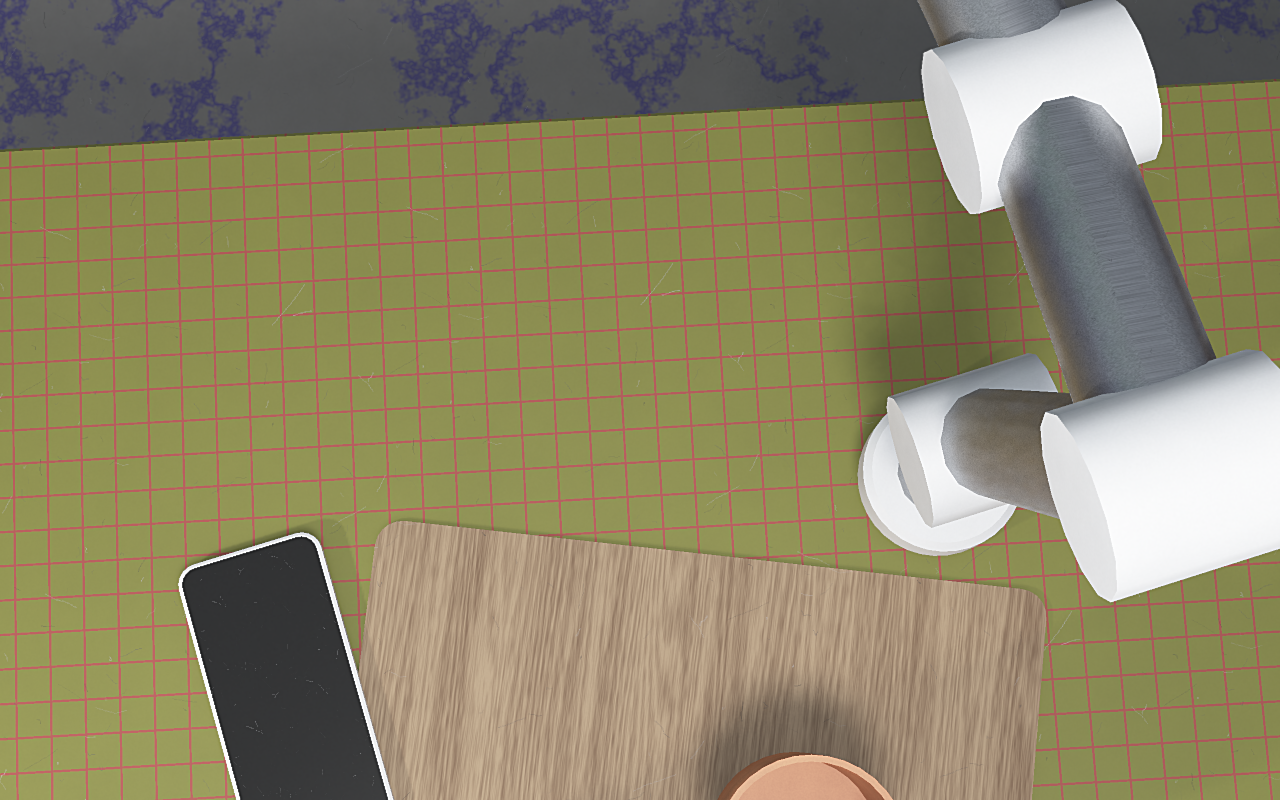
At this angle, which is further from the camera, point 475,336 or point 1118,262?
point 475,336

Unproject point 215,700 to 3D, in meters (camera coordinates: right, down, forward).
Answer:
(-0.210, 0.148, 1.044)

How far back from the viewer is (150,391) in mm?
1078

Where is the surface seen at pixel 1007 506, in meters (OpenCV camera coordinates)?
(0.180, 0.052, 1.033)

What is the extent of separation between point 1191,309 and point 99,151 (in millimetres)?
637

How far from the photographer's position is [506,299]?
1085 mm

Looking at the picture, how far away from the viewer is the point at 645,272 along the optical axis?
108.7cm

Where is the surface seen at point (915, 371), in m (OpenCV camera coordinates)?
(0.141, -0.015, 1.079)

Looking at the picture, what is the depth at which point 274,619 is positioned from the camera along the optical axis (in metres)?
1.050

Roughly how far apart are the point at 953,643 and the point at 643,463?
0.180 metres

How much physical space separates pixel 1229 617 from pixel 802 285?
0.892 ft

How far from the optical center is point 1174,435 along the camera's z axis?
61.6 centimetres

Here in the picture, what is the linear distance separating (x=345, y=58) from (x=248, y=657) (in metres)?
0.906

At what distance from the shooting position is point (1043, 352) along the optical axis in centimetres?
108.0

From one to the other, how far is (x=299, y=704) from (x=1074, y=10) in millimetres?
530

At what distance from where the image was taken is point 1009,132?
71.1 centimetres

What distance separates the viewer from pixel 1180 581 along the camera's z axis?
1.062 m

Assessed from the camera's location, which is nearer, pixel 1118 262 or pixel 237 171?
pixel 1118 262

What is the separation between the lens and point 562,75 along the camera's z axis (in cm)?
184.2

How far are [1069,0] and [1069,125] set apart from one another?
1.201 meters

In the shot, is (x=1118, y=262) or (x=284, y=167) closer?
(x=1118, y=262)
